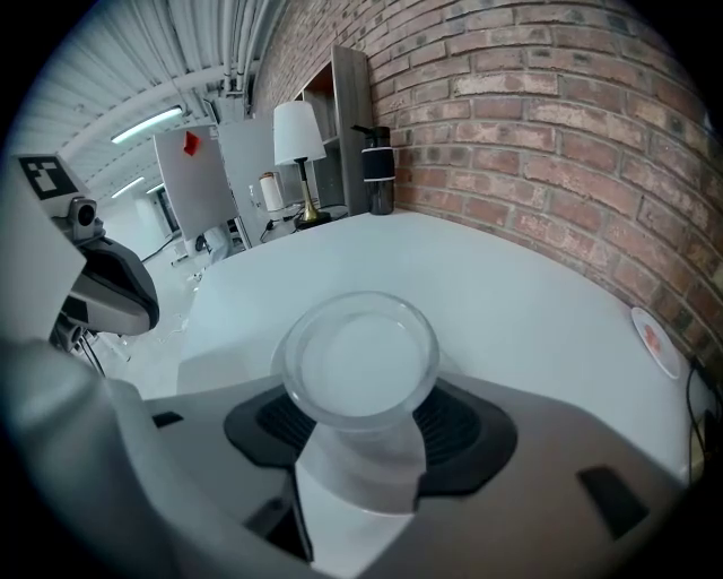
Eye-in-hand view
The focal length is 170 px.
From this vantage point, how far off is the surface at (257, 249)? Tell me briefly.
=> Along the camera's viewing axis, the surface at (257, 249) is 14.4 inches out.
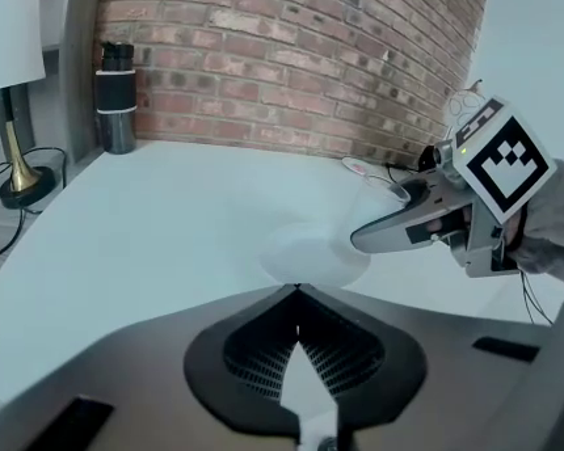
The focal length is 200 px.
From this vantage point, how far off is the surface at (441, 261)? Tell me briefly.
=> Along the camera's viewing axis, the surface at (441, 261) is 13.0 inches out.
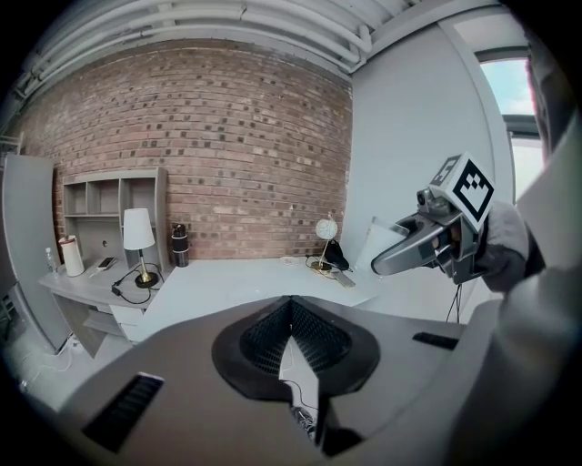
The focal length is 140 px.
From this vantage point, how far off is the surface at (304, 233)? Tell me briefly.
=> Along the camera's viewing axis, the surface at (304, 233) is 43.1 inches out.
